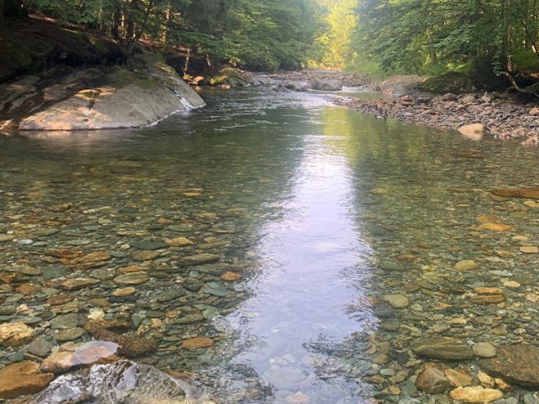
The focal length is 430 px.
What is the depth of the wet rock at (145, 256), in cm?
330.7
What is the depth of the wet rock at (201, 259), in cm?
329.3
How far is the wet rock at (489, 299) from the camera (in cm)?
276.4
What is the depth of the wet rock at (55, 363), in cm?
204.1
